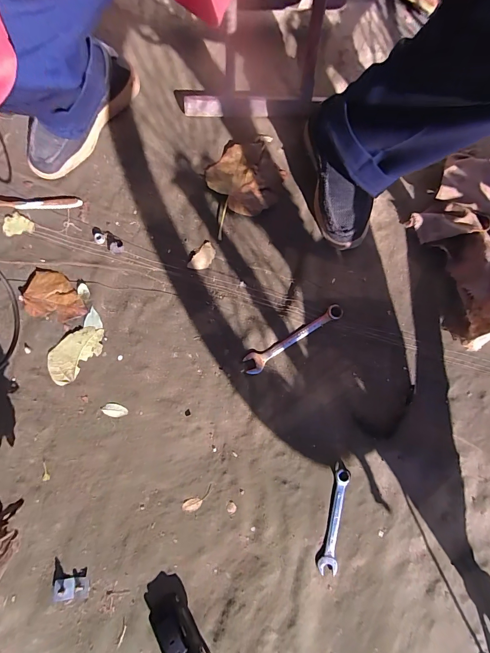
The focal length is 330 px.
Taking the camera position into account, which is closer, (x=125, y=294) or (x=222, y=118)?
(x=125, y=294)

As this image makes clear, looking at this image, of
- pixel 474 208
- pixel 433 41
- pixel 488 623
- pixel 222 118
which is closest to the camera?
pixel 433 41

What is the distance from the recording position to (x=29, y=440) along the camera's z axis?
0.518 m

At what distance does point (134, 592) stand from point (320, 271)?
1.915ft

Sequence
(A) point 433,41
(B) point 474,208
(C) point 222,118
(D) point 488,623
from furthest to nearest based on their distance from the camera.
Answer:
(C) point 222,118 > (B) point 474,208 > (D) point 488,623 > (A) point 433,41

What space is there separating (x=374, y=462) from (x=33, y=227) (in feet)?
2.370

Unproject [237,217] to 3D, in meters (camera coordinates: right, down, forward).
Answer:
(-0.014, -0.203, 0.612)

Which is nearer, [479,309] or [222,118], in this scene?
[479,309]

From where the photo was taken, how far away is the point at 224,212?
23.94 inches

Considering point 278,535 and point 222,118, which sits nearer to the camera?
point 278,535

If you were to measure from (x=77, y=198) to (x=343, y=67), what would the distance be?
0.605 meters

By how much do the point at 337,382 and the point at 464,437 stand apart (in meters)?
0.216

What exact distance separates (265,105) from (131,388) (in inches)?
23.34

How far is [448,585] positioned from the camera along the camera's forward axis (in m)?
0.474

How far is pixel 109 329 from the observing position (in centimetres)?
56.1

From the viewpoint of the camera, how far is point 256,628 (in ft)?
1.506

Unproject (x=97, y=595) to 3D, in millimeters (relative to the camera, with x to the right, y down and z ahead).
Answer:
(-216, 394, 469)

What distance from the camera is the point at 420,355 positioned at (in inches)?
21.99

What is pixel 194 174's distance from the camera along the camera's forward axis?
64.7cm

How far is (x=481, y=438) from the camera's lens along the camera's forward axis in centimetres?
52.5

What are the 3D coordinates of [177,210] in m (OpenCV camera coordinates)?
(-0.129, -0.219, 0.620)

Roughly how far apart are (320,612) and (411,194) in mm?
717

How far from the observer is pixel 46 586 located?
0.472 m
